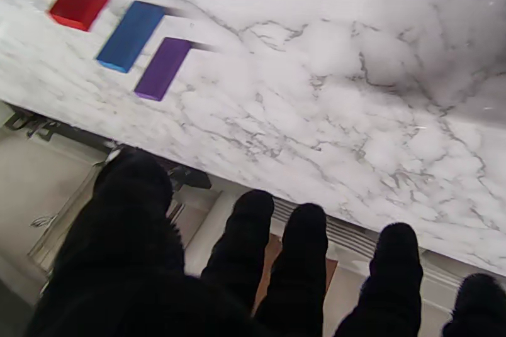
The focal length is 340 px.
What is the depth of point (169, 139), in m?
0.512
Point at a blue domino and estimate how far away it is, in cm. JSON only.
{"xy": [144, 16], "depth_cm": 19.5}
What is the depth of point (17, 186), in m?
0.800
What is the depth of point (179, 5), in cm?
18.8
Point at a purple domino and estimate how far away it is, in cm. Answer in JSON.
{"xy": [172, 52], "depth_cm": 21.7}
